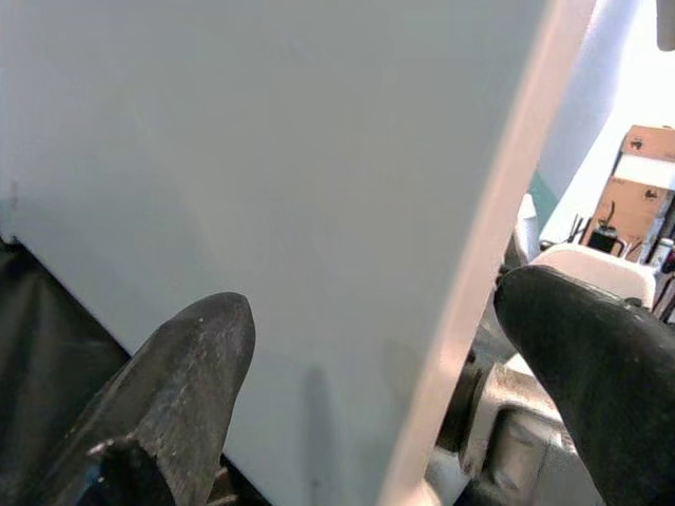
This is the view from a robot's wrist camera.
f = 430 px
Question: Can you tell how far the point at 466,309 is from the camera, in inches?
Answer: 5.9 in

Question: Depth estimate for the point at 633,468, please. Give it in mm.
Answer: 63 mm

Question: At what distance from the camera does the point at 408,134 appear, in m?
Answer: 0.147 m

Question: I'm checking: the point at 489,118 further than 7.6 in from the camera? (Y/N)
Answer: N

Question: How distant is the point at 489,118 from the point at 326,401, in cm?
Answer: 12.8 cm

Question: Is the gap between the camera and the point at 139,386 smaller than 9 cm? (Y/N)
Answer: Y

